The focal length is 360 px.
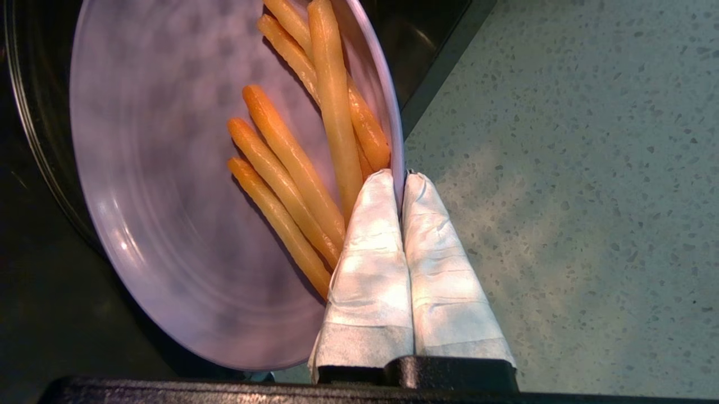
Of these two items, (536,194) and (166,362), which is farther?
(166,362)

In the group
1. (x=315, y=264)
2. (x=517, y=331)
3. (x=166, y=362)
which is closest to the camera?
(x=315, y=264)

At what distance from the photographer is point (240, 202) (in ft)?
0.603

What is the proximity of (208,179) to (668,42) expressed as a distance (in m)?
0.223

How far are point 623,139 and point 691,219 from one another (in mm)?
47

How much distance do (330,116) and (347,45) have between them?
29 mm

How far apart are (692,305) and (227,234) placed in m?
0.230

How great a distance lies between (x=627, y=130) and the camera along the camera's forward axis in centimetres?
16.9

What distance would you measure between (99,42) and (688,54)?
0.869 feet

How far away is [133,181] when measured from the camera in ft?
0.622

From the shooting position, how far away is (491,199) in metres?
0.201

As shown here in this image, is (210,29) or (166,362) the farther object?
(166,362)

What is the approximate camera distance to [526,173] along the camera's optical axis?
19.1 cm

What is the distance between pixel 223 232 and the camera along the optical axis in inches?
7.42

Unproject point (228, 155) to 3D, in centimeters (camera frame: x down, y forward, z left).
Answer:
(-2.4, 18.2, 6.7)

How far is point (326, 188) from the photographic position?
0.495ft

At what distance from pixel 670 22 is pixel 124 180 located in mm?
268

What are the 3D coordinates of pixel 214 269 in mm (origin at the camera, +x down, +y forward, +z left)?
(34, 189, 77)

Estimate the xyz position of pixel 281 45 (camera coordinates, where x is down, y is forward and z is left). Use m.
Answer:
(-0.067, 0.153, 0.034)

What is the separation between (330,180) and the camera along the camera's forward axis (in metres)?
0.149

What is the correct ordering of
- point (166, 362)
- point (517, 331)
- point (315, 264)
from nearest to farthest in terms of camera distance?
point (315, 264), point (517, 331), point (166, 362)

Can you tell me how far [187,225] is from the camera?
0.193 meters

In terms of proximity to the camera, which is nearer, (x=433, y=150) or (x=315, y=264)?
(x=315, y=264)
